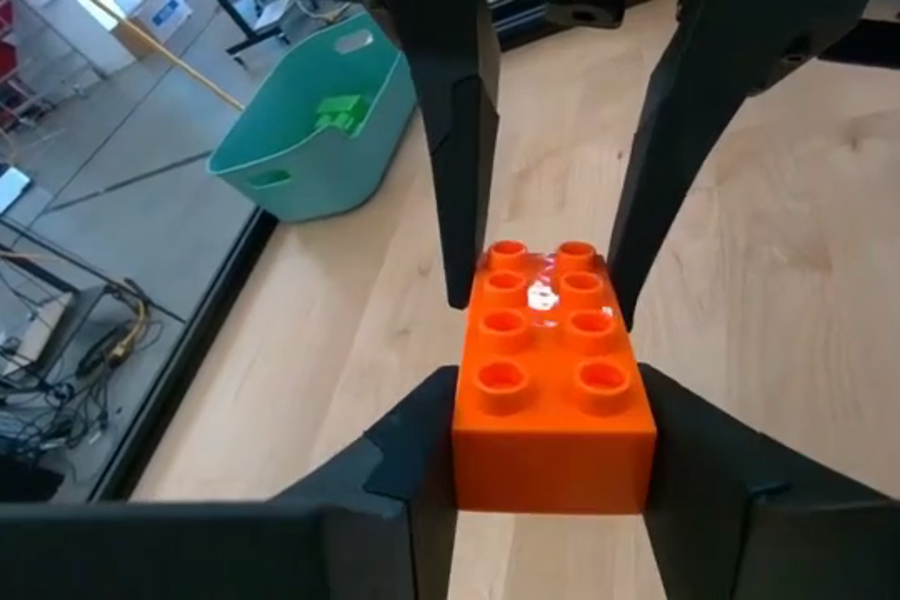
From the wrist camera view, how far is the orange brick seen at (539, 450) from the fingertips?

~0.028 meters

